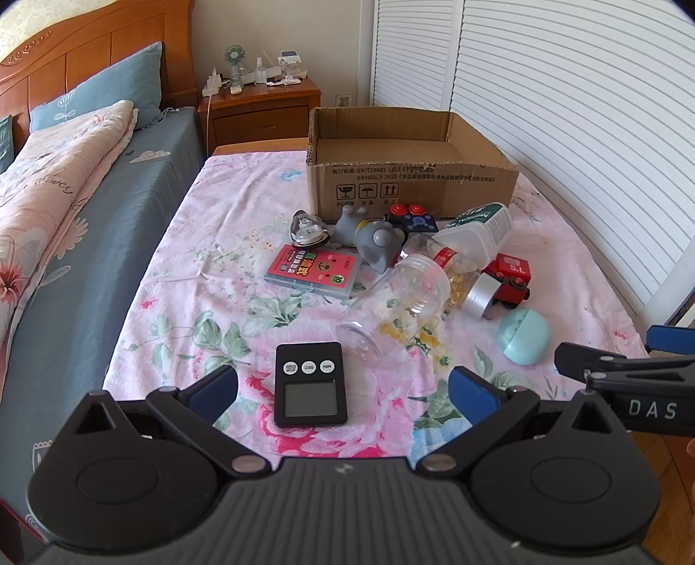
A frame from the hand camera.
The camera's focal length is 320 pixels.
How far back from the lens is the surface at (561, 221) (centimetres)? Somewhere near 38.7cm.
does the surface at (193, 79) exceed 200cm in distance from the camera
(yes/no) no
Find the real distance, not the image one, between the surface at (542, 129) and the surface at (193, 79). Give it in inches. Straight line: 50.6in.
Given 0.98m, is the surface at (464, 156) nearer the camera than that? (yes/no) yes
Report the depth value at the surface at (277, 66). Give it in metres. 1.208m or so.
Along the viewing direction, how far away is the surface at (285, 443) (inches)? It's about 8.1in away.
